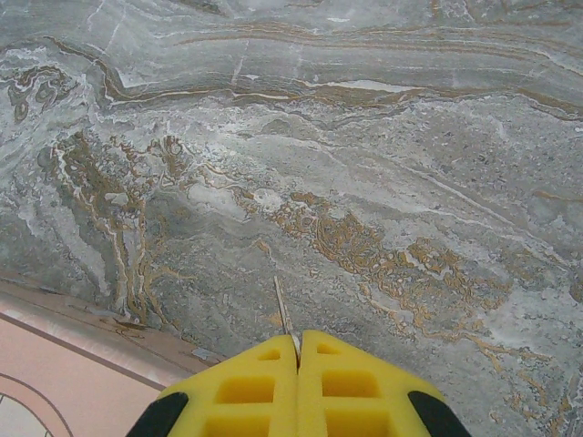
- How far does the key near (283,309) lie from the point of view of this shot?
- Its depth is about 17.7 centimetres.
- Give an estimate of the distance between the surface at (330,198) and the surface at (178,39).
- They're about 16.5 centimetres apart.
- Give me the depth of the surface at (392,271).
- Estimated at 17.9 centimetres.
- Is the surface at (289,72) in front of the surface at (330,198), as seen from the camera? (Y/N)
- N
